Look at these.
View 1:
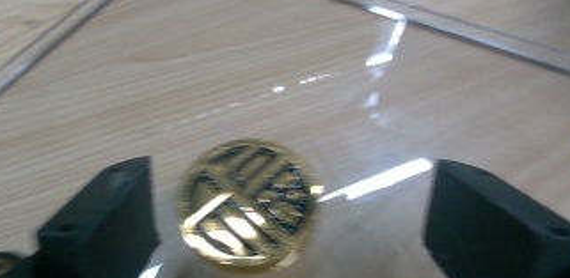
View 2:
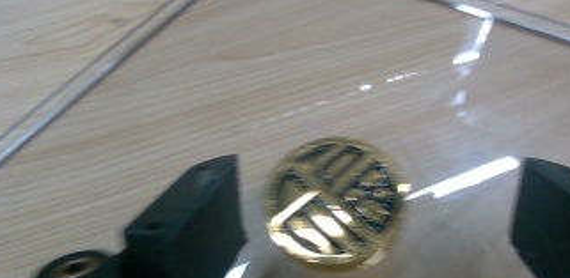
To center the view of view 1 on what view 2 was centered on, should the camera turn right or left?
left

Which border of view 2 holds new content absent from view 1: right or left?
left

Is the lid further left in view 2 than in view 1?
no

